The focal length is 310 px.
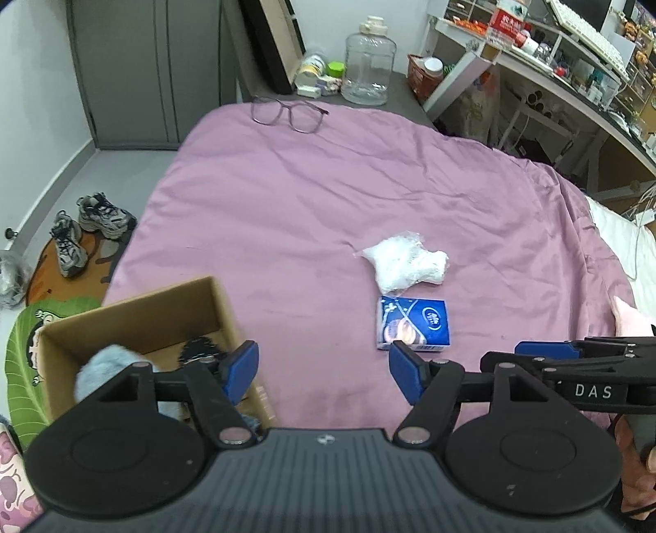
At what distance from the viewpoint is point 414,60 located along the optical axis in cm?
71.1

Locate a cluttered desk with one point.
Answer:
(574, 61)

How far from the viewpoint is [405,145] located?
0.501 m

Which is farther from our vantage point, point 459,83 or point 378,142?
point 459,83

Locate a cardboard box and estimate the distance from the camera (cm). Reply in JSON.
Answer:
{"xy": [135, 315], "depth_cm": 19.8}

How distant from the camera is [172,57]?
82.6cm

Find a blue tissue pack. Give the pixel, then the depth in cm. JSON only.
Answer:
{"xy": [413, 324], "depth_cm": 28.9}

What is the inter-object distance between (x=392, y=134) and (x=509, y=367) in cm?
52.0

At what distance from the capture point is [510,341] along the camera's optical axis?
0.999ft

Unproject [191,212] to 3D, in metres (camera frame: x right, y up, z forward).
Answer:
(-0.168, 0.077, 0.356)

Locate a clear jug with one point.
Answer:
[366, 68]

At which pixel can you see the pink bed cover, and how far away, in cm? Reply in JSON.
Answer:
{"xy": [328, 197], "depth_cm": 40.1}

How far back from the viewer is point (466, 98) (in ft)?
2.552

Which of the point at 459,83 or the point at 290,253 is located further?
the point at 459,83

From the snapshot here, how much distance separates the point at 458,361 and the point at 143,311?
297mm

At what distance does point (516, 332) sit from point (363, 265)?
20.6cm

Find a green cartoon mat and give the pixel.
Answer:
[20, 361]

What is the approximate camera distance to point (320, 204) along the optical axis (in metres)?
0.392

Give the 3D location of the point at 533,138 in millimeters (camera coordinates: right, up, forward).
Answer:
(881, 569, 973)

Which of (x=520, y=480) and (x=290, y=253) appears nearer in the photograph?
(x=520, y=480)

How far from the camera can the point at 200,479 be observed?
1.76 inches

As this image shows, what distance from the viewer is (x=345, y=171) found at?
434mm

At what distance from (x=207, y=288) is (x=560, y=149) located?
49.12 inches
